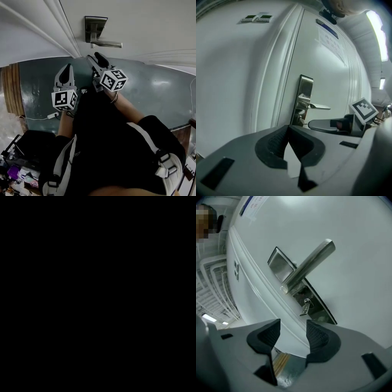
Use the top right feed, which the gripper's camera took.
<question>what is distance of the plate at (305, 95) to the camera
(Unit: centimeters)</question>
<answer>Close to 26.2 cm.</answer>
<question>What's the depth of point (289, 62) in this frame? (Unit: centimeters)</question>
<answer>23.2 cm.</answer>
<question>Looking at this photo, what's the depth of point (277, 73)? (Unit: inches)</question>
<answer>Estimated at 8.2 in.</answer>
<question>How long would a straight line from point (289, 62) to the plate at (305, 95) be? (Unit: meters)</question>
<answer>I'd say 0.164 m.</answer>
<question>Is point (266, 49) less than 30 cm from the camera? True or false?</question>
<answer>True</answer>
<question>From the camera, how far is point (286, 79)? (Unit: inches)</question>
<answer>About 9.3 in.</answer>
